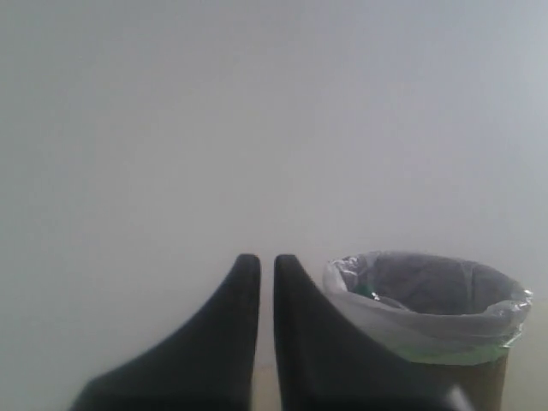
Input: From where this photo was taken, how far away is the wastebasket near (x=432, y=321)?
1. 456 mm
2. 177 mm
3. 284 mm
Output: 1
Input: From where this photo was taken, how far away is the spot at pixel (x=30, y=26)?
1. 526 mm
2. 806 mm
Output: 1
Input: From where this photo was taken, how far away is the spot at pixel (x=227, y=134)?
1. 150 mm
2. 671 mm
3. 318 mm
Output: 2
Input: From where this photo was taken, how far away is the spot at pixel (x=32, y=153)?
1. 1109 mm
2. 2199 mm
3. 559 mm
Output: 3
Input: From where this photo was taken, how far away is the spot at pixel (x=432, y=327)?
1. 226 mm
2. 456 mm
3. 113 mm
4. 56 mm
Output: 2
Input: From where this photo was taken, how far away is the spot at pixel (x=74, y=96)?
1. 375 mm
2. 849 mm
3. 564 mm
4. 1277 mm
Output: 3
